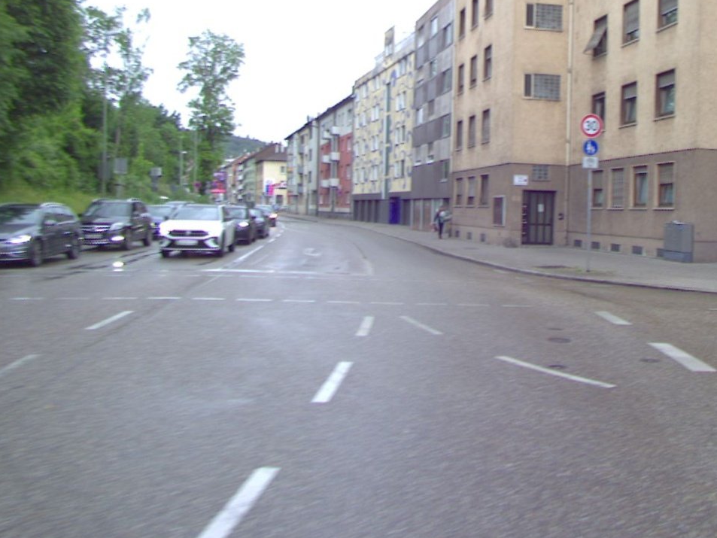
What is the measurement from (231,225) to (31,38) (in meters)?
18.2

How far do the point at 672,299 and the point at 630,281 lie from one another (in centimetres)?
410

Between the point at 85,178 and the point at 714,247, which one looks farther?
the point at 85,178

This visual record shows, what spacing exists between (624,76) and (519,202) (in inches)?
270

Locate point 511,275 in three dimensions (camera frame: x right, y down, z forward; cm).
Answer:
(358, 16, 1717)

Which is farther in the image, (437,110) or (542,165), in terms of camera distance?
(437,110)

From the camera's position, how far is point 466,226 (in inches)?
1479

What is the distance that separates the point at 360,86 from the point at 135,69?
22.9 metres

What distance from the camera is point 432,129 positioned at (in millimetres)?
47967

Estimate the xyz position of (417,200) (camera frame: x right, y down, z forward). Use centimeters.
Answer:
(422, -468, 5230)

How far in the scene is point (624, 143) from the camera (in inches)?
1029

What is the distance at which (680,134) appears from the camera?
22.5m

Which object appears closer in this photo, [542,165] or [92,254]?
[92,254]

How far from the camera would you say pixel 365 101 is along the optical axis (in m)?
74.0

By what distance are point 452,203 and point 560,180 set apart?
32.2ft

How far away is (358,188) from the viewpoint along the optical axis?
251 ft

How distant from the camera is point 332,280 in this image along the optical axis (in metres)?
14.7

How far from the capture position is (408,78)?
59.8 m

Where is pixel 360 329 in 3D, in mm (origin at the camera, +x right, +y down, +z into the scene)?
(45, 667, 8793)

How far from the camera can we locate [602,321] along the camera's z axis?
9705mm

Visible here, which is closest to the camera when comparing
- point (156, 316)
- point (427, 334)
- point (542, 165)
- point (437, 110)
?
point (427, 334)

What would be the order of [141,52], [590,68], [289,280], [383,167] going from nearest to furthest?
[289,280], [590,68], [141,52], [383,167]

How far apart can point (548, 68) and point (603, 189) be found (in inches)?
222
